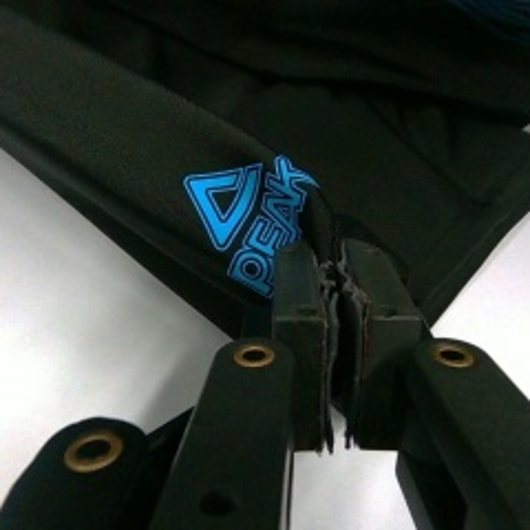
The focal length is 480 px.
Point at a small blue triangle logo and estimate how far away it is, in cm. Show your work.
Pixel: (224, 215)
Edges: (223, 174), (234, 237)
Size in pixels = sqrt((234 - 223)^2 + (237 - 174)^2) = 64 px
Physical size ≈ 1.8 cm
Depth = focal length * physical size / size in pixels = 480 * 1.8 / 64 = 13.5 cm
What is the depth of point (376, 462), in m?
0.148
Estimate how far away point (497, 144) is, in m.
0.199
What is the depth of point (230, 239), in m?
0.129
